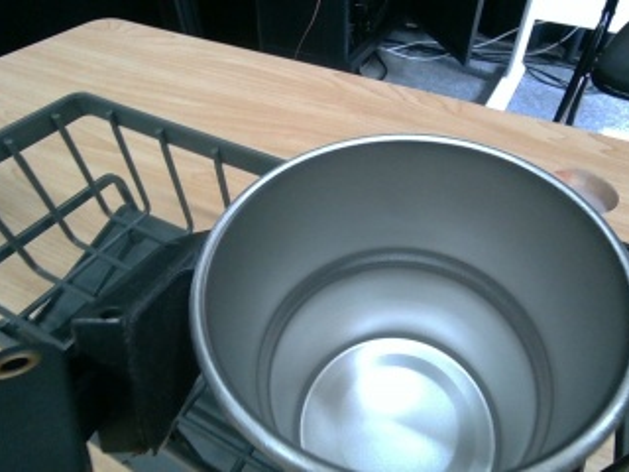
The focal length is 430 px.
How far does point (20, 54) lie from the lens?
1.522ft

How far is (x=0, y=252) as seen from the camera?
0.608ft

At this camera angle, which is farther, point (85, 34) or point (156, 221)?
point (85, 34)

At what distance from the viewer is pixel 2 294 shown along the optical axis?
24.5 centimetres

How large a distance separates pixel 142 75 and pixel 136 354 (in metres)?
0.424

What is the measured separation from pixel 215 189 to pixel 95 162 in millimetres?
99

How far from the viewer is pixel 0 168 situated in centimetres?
32.6

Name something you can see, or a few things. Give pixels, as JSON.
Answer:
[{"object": "steel cup", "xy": [413, 325]}, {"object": "wire basket", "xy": [50, 187]}]

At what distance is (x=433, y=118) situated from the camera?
0.356 metres

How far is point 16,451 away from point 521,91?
1831 millimetres

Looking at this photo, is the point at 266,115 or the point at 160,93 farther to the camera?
the point at 160,93

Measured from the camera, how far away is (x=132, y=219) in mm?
220

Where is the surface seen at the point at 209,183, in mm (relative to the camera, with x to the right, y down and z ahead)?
(-73, -36, 305)

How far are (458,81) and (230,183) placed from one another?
1613 millimetres

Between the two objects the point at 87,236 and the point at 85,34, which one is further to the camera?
the point at 85,34

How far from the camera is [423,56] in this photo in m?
1.827

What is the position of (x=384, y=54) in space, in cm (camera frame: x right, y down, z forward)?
(30.7, -79.6, 184.7)

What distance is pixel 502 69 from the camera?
67.77 inches
